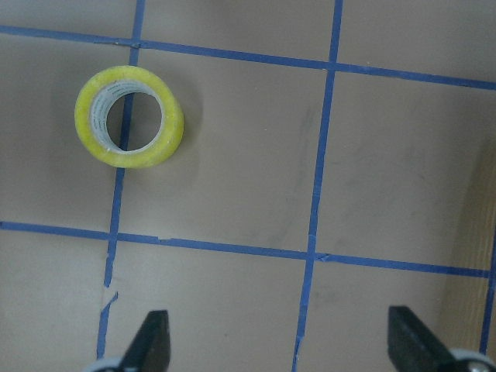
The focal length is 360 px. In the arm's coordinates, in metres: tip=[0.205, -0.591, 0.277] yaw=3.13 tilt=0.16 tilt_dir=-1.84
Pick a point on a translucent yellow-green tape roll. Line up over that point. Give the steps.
Translucent yellow-green tape roll: pixel (116, 81)
Spot straight below the gripper: (252, 245)
Error right in the image ≈ -0.145 m
Error up in the image ≈ 0.186 m
Image right, in the arm's axes = (cos(yaw), sin(yaw)) = (cos(3.13), sin(3.13)) = (-1.000, 0.012)
Image up, in the arm's axes = (-sin(yaw), cos(yaw)) = (-0.012, -1.000)
Move = error right × image right + error up × image up = -0.145 × (-1.000, 0.012) + 0.186 × (-0.012, -1.000) = (0.143, -0.188) m
Target = tip + move = (0.205, -0.591) + (0.143, -0.188) = (0.348, -0.779) m
Length of the move = √(0.143² + (-0.188)²) = 0.236 m
Lined up already (within 0.02 m)? 0.236 ≥ 0.02, so no
